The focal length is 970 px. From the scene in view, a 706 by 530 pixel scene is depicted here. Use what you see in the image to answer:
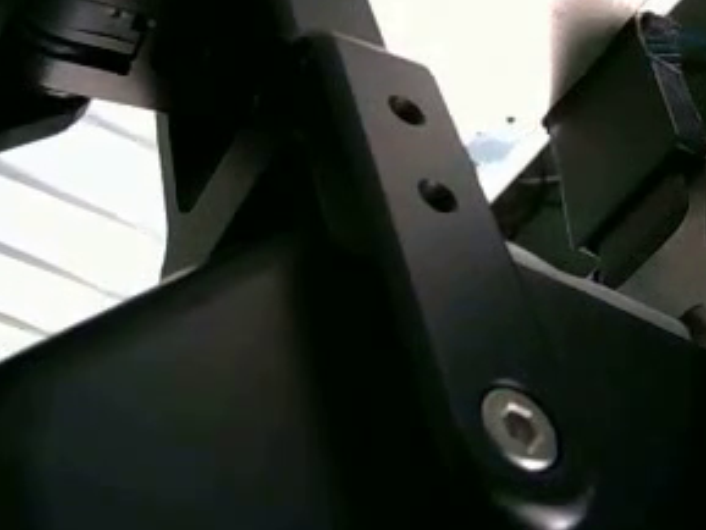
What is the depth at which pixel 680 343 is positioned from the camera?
9.8 centimetres

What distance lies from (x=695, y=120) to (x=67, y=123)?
0.290 feet

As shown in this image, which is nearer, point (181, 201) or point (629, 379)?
point (629, 379)

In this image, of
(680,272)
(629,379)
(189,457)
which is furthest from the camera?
(680,272)

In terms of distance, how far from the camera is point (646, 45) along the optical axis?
0.148m

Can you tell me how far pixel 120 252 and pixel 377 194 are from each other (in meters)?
0.307

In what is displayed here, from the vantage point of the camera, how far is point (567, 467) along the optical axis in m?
0.070

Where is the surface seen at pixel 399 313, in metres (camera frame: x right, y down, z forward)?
(0.004, 0.004, 0.074)

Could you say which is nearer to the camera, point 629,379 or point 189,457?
point 189,457

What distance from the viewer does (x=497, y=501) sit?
6.5 centimetres

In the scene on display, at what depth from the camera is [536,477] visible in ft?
0.222

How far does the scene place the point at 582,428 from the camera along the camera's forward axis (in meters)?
0.073

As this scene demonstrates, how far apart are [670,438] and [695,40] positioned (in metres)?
1.241

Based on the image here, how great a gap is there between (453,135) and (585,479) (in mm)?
37

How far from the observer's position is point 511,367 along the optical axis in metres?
0.074

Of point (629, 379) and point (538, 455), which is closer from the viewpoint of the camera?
point (538, 455)

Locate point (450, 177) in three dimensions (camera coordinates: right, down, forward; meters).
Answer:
(0.009, -0.008, 0.088)

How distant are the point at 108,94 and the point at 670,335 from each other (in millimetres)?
70

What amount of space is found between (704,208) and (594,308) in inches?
1.40

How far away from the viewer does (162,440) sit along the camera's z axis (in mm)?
66

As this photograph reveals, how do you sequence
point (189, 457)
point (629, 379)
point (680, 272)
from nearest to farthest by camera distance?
point (189, 457)
point (629, 379)
point (680, 272)

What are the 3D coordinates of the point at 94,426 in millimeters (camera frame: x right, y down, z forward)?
(-17, 10, 65)

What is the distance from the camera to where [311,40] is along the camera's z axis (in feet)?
0.309
